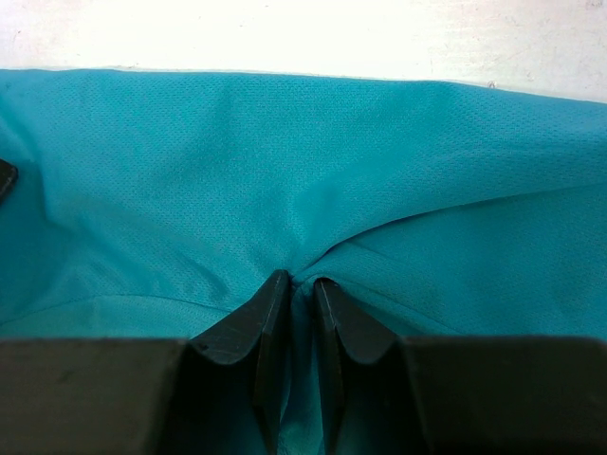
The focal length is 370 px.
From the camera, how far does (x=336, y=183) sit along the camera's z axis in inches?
5.55

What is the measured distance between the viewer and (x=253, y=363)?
66 millimetres

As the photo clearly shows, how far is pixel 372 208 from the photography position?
0.426 feet

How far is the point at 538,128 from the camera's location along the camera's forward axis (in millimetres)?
117

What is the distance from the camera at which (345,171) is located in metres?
0.14

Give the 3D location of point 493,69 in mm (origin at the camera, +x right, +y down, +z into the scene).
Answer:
(68, -55, 131)

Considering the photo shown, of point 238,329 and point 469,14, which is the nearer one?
point 238,329

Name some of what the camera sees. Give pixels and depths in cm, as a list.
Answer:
- teal cloth [313,190]: 14.5 cm

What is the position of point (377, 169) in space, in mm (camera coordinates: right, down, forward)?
(27, -20, 134)

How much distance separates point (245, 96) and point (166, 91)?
0.04 metres

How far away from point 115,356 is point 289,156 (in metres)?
0.12

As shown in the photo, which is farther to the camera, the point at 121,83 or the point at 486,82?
the point at 121,83

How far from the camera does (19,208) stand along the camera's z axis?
18.1 centimetres

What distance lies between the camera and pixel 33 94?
18.1 centimetres

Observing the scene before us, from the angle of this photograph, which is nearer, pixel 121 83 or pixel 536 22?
pixel 536 22

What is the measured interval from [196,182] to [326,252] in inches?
2.48

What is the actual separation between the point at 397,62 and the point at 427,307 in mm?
92

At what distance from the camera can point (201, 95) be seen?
0.16 m
